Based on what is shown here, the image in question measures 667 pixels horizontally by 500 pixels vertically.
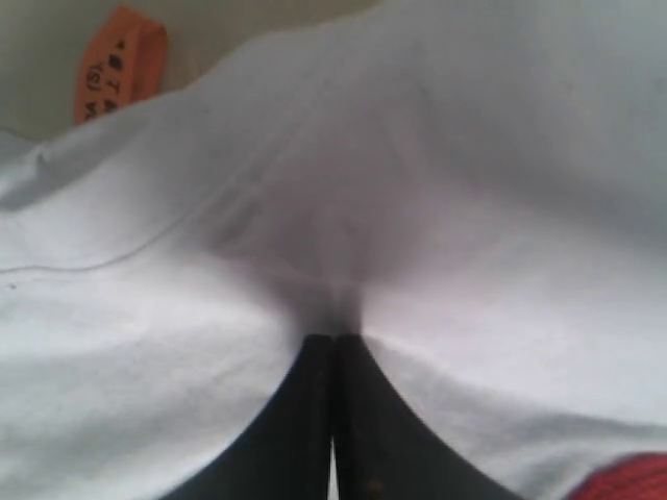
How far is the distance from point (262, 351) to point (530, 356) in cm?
6.0

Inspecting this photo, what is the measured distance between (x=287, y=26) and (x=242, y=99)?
18 mm

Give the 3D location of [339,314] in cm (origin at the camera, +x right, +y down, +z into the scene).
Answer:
(0.2, 1.9, 11.6)

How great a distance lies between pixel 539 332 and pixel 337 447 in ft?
0.160

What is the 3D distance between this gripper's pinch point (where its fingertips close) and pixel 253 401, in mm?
21

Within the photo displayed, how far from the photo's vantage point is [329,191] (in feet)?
0.367

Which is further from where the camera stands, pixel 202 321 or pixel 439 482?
pixel 202 321

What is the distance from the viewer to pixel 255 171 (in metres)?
0.113

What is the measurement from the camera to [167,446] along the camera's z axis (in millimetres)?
129

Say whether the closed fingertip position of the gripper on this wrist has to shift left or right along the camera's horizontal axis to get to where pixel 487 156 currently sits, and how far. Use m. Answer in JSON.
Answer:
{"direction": "right", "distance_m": 0.032}

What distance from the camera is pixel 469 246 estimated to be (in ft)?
0.358

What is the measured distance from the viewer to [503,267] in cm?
10.9

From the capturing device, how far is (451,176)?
108 millimetres

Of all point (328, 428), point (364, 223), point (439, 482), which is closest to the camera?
point (439, 482)

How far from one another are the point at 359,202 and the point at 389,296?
2.2cm

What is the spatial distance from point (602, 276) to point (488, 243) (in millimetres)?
23

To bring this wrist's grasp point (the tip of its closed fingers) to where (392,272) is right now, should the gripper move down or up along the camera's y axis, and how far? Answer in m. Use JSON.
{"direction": "up", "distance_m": 0.022}

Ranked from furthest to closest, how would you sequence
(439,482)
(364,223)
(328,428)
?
1. (364,223)
2. (328,428)
3. (439,482)

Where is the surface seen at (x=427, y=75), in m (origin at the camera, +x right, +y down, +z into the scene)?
(0.020, -0.032, 0.106)

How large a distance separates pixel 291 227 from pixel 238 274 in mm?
16

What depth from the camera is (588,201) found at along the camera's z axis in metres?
0.104

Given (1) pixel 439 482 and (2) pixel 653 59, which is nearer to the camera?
(1) pixel 439 482

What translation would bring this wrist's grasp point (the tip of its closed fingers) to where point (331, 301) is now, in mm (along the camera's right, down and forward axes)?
(0, -16, -5)

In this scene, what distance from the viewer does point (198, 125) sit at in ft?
0.372

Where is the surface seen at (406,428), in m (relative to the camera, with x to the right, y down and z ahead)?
(0.011, 0.030, 0.078)

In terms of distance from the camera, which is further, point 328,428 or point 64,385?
point 64,385

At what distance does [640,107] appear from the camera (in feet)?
0.324
